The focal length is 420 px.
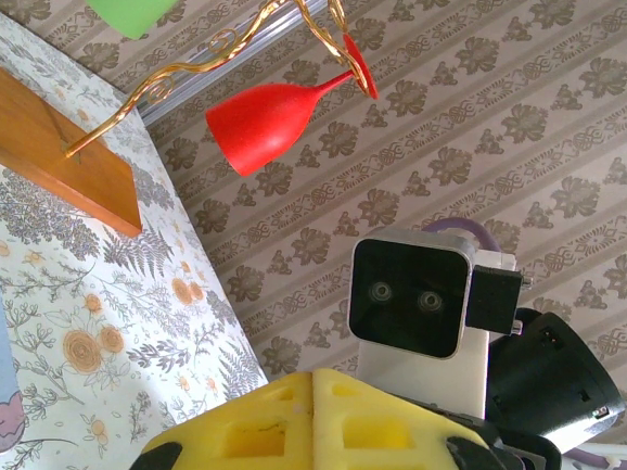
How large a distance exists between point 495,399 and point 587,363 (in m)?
0.046

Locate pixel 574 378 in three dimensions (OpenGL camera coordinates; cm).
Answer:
(12.3, -6.8, -20.0)

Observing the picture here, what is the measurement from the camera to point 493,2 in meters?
0.714

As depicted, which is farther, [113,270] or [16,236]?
[113,270]

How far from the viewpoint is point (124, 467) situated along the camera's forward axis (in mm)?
331

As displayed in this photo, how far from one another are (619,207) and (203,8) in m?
0.730

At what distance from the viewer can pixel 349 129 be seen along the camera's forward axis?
29.26 inches

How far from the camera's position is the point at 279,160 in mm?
764

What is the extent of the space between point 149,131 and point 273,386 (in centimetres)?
84.7

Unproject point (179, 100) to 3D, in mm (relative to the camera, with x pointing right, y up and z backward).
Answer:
(-260, 260, -811)

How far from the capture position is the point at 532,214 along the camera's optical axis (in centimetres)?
66.9

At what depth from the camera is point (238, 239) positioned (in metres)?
0.766

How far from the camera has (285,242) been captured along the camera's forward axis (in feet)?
2.447

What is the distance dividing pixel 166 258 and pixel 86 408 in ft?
0.897

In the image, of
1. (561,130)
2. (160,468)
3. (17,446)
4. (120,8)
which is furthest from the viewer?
(561,130)

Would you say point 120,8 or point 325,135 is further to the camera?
point 325,135

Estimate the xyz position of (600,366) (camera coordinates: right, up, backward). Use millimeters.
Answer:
(136, -62, -200)

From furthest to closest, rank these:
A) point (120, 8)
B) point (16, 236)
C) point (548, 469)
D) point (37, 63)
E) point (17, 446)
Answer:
point (37, 63)
point (16, 236)
point (120, 8)
point (17, 446)
point (548, 469)

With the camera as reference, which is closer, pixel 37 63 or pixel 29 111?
pixel 29 111

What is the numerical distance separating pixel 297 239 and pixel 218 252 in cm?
15.1

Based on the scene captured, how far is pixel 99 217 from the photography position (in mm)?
475

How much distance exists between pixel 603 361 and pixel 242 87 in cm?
75.0

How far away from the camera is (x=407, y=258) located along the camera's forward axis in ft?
0.494
